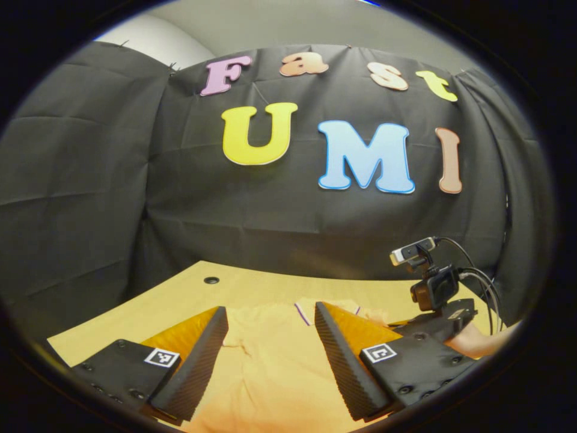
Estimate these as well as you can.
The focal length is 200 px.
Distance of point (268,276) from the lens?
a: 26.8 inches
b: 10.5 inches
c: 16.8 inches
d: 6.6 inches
a
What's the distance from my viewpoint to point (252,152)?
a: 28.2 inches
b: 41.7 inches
a
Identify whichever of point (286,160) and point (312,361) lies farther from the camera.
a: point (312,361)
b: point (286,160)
b
